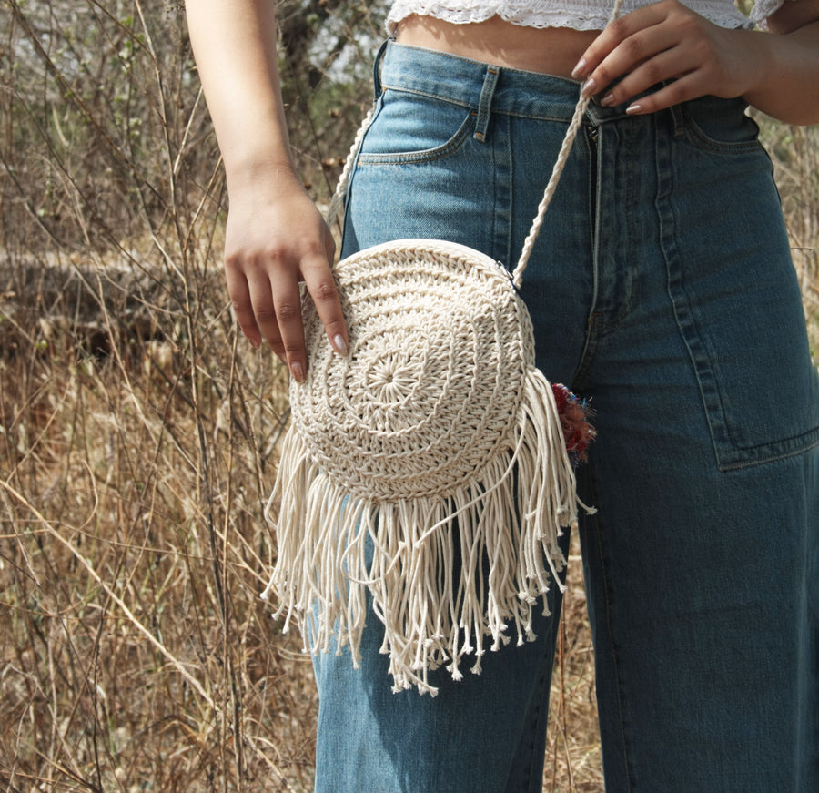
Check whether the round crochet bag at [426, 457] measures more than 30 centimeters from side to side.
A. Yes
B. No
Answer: B.
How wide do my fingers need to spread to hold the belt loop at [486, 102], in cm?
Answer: 1.1 centimeters.
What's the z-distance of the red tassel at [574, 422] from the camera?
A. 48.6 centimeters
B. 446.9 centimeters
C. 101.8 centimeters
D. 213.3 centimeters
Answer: C.
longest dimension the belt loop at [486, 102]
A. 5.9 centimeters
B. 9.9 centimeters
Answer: A.
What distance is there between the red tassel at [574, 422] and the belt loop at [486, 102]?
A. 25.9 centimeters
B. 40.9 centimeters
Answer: A.
